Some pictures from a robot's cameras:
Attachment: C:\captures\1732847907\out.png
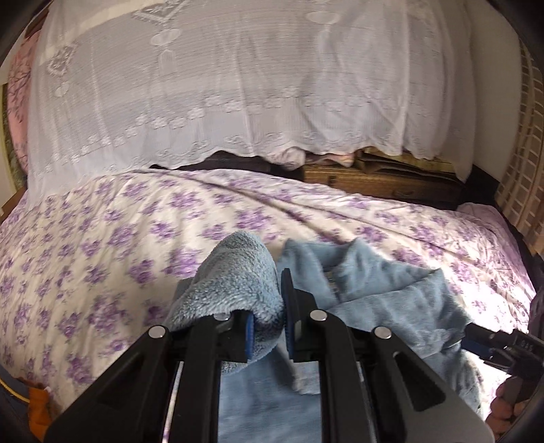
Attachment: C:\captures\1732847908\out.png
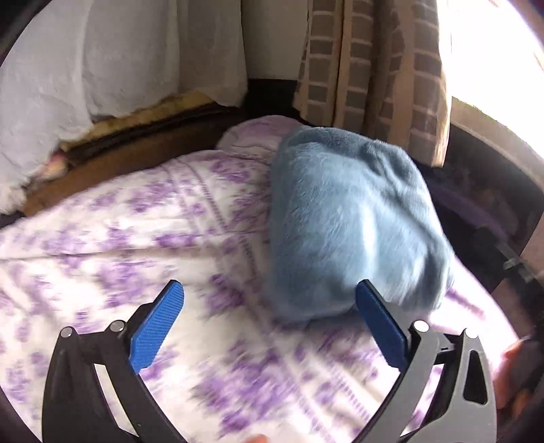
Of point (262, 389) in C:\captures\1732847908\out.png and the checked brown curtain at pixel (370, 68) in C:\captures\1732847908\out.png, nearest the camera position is point (262, 389) in C:\captures\1732847908\out.png.
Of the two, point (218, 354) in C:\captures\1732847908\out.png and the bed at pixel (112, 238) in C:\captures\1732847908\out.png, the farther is the bed at pixel (112, 238) in C:\captures\1732847908\out.png.
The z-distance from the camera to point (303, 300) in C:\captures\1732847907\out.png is 9cm.
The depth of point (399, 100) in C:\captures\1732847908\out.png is 23cm.
